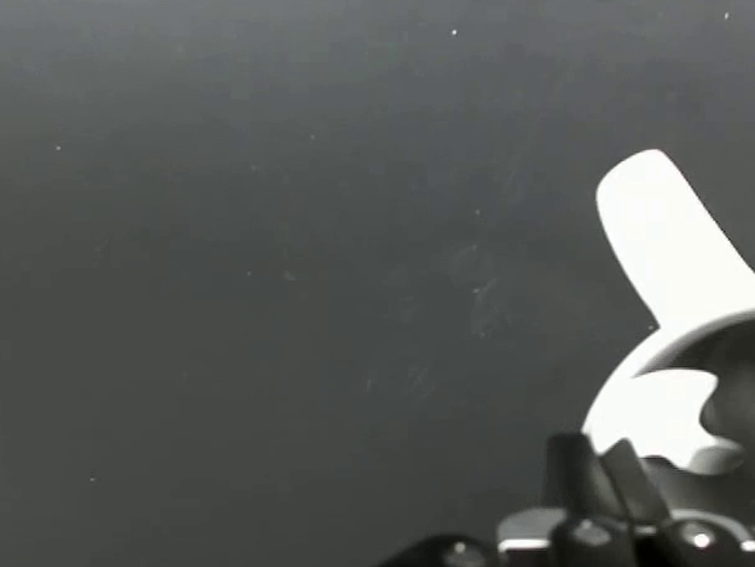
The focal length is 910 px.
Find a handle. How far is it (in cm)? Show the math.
Pixel: (683, 267)
Edges: (626, 274), (708, 213)
Size in the image = √((708 − 626)² + (274 − 213)²) = 102 px
True size ≈ 3.2 cm
Distance = focal length × true size ÷ size in the image = 910 × 3.2 ÷ 102 = 28.5 cm
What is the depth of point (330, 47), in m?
0.33
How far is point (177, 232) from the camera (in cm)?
37.3
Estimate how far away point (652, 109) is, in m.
0.29
